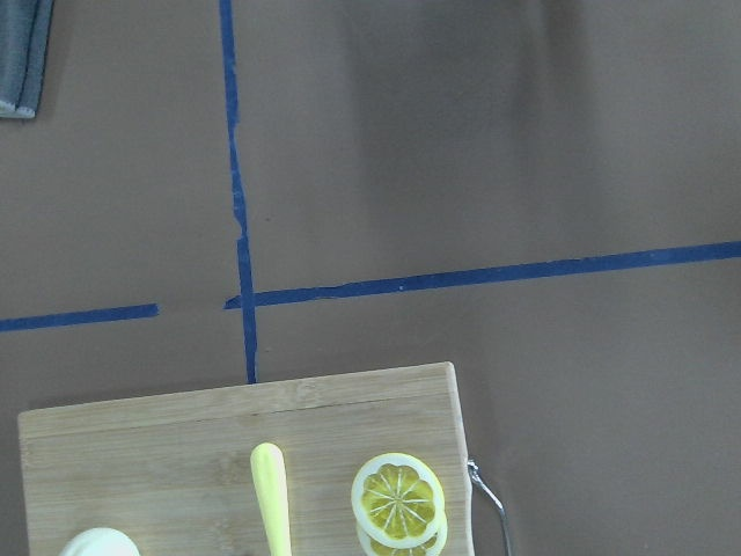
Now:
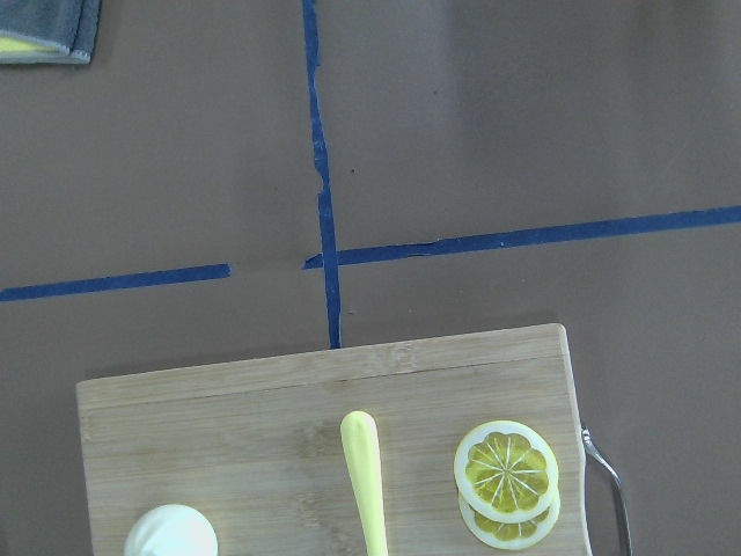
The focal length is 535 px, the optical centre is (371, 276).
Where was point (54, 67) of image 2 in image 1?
[3, 121]
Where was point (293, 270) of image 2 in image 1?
[215, 310]
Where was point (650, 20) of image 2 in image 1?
[533, 83]
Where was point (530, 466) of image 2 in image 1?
[419, 495]
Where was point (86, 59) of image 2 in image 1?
[31, 115]
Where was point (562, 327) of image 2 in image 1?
[450, 365]
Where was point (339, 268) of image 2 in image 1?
[256, 308]
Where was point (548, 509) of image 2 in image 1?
[435, 535]
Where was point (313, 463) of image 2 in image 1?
[227, 491]
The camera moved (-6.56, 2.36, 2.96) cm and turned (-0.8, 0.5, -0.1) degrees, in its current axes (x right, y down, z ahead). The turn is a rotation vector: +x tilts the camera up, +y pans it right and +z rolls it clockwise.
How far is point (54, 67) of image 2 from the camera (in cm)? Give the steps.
Match in image 1: (3, 121)
Lens distortion: small
With the camera's turn undone = (3, 121) rotated by (0.8, -0.5, 0.1) degrees = (-5, 111)
Parallax in x = -5 - 54 = -59 px
Pixels from centre = -5 - 371 = -376 px
Depth = (focal length · move right - pixels from centre · move ahead) / parallax = (535 · (-6.56) - (-376) · 2.96) / (-59) = (-3509.6 - (-1112.96)) / (-59) = -2396.64 / (-59) = 40.6 cm
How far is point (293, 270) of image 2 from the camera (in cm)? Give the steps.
Match in image 1: (215, 310)
Lens distortion: small
With the camera's turn undone = (215, 310) rotated by (0.8, -0.5, 0.1) degrees = (210, 302)
Parallax in x = 210 - 293 = -83 px
Pixels from centre = 210 - 371 = -161 px
Depth = (focal length · move right - pixels from centre · move ahead) / parallax = (535 · (-6.56) - (-161) · 2.96) / (-83) = (-3509.6 - (-476.56)) / (-83) = -3033.04 / (-83) = 36.5 cm
